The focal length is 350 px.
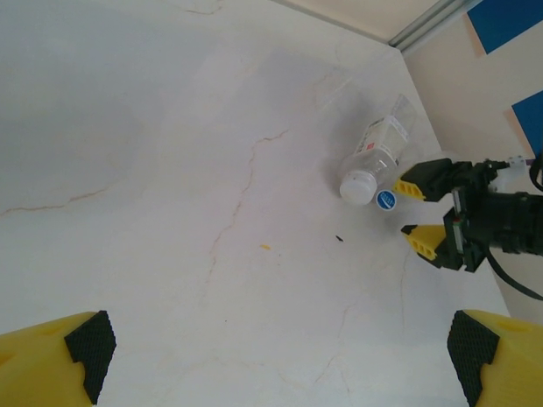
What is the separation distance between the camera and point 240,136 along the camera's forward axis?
371 mm

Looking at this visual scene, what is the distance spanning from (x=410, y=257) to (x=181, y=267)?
0.337 metres

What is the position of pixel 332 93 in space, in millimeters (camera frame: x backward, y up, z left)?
(-508, 164, -90)

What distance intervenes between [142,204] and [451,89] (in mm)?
672

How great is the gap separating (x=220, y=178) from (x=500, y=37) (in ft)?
2.036

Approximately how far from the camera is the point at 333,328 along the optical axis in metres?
0.357

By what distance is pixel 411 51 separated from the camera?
0.742 meters

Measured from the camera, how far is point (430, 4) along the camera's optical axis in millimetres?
673

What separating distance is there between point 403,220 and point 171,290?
0.362 metres

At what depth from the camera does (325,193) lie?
42.2 centimetres

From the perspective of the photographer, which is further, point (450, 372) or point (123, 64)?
point (450, 372)

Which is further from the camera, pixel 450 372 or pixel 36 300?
pixel 450 372

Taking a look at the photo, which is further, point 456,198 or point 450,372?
point 450,372

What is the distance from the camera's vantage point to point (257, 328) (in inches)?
12.05

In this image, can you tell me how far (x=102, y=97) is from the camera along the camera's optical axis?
11.51 inches

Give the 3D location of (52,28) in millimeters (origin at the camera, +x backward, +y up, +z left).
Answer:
(-288, 148, 185)

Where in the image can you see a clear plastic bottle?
(378, 147)

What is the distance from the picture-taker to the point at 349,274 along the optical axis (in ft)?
1.310
